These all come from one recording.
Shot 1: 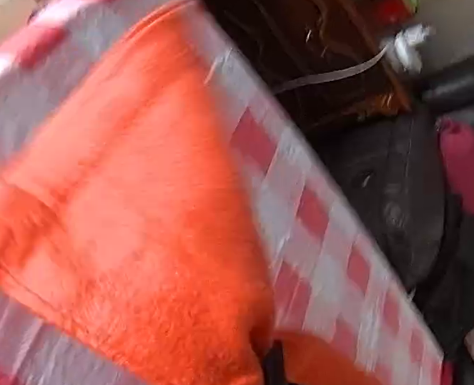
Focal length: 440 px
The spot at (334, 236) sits 54.8 centimeters from the camera.
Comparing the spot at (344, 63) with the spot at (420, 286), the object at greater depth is the spot at (344, 63).
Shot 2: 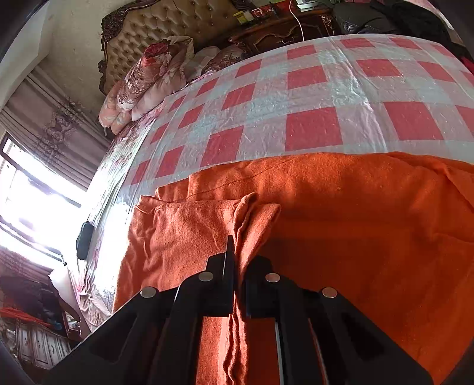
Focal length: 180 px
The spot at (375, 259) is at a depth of 8.6 centimeters.
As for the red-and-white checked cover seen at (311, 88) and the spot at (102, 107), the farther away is the spot at (102, 107).
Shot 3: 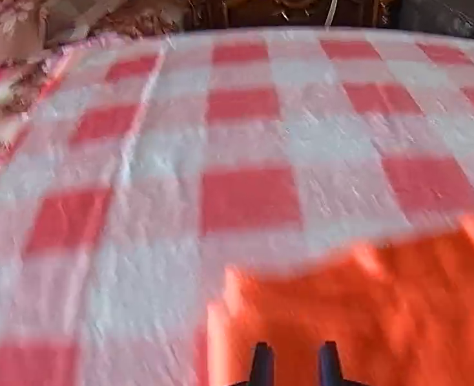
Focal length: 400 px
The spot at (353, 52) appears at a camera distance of 39.2 centimeters.
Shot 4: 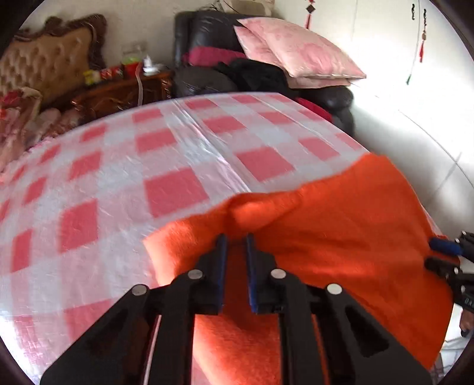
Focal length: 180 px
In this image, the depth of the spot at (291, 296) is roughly 6.1 centimeters.
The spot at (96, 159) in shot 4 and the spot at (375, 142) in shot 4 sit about 115.7 centimeters from each other.
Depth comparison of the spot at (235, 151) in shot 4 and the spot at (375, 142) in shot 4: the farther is the spot at (375, 142) in shot 4.
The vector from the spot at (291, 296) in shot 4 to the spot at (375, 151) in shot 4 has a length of 110.5 centimeters.
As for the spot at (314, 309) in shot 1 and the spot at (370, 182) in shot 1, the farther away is the spot at (370, 182) in shot 1.
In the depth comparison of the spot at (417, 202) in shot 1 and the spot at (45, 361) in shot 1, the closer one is the spot at (45, 361) in shot 1.
